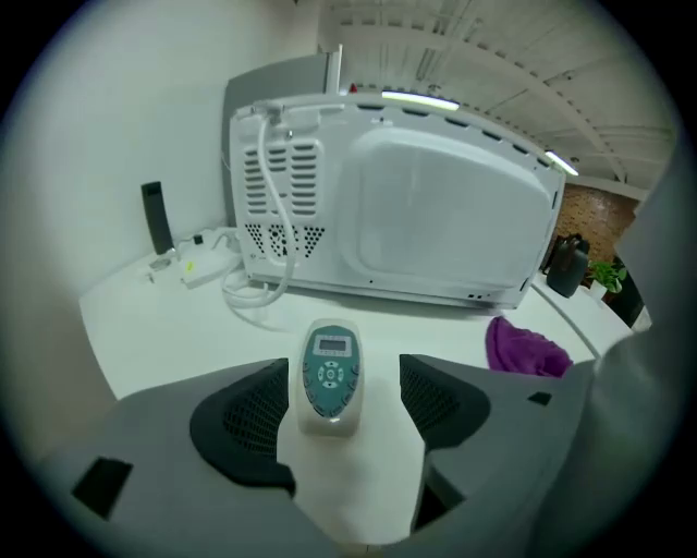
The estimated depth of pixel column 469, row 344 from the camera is 18.2 centimeters.
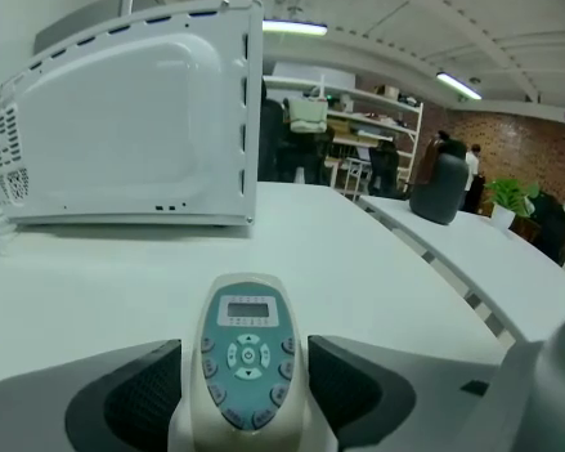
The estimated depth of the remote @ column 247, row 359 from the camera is 7.0 centimeters.
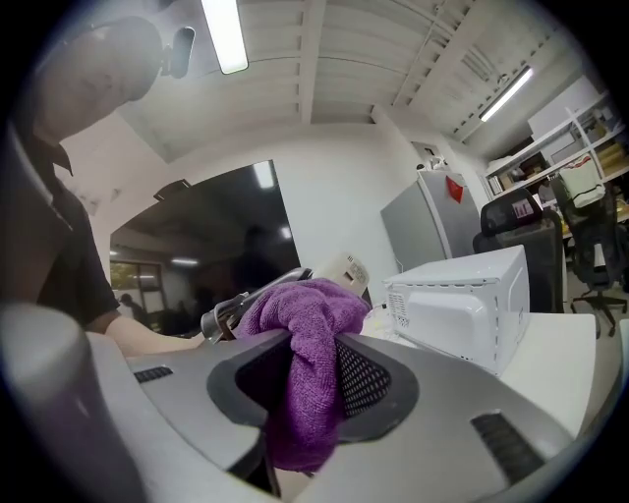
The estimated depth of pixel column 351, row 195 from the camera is 124.6 centimeters.
